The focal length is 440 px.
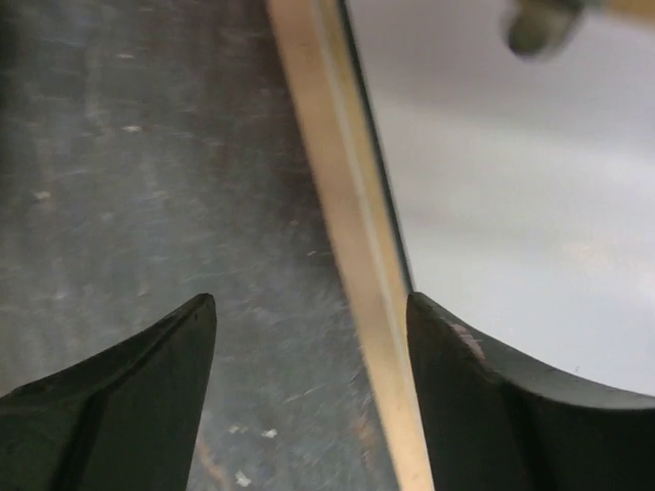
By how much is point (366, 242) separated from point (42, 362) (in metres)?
0.256

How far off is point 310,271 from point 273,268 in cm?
1.9

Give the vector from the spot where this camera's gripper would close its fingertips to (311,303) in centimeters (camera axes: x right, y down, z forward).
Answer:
(-0.1, 0.9, 6.3)

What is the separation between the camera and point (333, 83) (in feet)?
0.541

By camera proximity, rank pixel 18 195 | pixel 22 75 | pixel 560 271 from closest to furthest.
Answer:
pixel 560 271
pixel 22 75
pixel 18 195

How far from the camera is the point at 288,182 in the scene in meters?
0.195

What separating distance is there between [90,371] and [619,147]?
170 mm

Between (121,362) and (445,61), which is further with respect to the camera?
(445,61)

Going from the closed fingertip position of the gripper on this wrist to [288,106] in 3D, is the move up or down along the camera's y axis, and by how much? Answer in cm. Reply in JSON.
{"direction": "up", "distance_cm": 7.7}

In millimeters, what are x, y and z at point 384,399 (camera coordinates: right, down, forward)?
(25, 67, 194)

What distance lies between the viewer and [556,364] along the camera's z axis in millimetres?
184

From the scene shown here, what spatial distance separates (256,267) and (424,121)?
103mm

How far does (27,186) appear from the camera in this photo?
24.5 cm

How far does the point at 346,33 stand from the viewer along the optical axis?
0.545 feet

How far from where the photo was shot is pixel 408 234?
186mm

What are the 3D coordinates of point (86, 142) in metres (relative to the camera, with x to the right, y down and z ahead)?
(-0.123, -0.053, 0.222)

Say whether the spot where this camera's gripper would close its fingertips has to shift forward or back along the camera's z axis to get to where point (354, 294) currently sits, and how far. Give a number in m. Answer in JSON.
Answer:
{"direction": "forward", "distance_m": 0.033}

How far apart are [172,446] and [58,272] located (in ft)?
0.675

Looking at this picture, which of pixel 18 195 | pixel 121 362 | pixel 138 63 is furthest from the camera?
pixel 18 195

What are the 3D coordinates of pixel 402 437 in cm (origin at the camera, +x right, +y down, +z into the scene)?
(3.4, 8.6, 19.8)

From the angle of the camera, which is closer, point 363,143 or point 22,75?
point 363,143

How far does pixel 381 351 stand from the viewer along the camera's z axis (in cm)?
18.7

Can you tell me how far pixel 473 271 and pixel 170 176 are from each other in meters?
0.146

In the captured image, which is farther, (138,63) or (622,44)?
(138,63)

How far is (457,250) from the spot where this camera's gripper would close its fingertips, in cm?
6.9

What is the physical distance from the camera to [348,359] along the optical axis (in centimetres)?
21.6

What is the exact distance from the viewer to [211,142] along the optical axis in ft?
0.656
